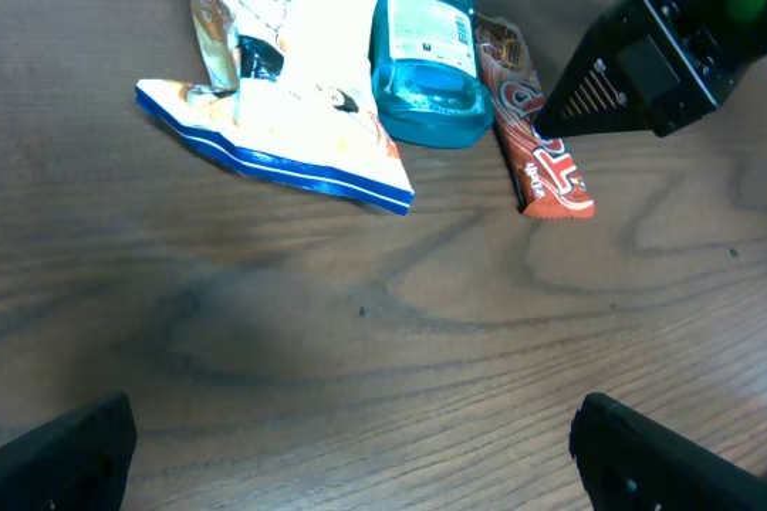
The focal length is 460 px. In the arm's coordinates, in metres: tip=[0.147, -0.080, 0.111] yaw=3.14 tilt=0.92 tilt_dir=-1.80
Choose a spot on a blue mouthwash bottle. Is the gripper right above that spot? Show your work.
Blue mouthwash bottle: at (435, 105)
Going straight down, the gripper lands at: (269, 445)
Gap right in the picture ≈ 0.075 m
Gap up in the picture ≈ 0.181 m
Picture right, in the arm's axes = (cos(yaw), sin(yaw)) = (cos(3.14), sin(3.14)) = (-1.000, 0.002)
Picture up, in the arm's axes = (-sin(yaw), cos(yaw)) = (-0.002, -1.000)
Move = gap right · picture right + gap up · picture up = 0.075 · (-1.000, 0.002) + 0.181 · (-0.002, -1.000) = (-0.075, -0.181) m
New position = tip + move = (0.147, -0.080) + (-0.075, -0.181) = (0.072, -0.261) m
Distance to move = √((-0.075)² + (-0.181)²) = 0.196 m
Lined up (within 0.02 m)? 0.196 ≥ 0.02, so no
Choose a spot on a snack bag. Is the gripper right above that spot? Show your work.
Snack bag: at (280, 121)
Going straight down, the gripper lands at: (269, 445)
Gap right in the picture ≈ -0.012 m (measured parallel to the ground, though from here the point appears right of the landing spot)
Gap up in the picture ≈ 0.139 m
Picture right, in the arm's axes = (cos(yaw), sin(yaw)) = (cos(3.14), sin(3.14)) = (-1.000, 0.002)
Picture up, in the arm's axes = (-sin(yaw), cos(yaw)) = (-0.002, -1.000)
Move = gap right · picture right + gap up · picture up = -0.012 · (-1.000, 0.002) + 0.139 · (-0.002, -1.000) = (0.012, -0.139) m
New position = tip + move = (0.147, -0.080) + (0.012, -0.139) = (0.159, -0.219) m
Distance to move = √(0.012² + (-0.139)²) = 0.140 m
Lined up (within 0.02 m)? 0.140 ≥ 0.02, so no
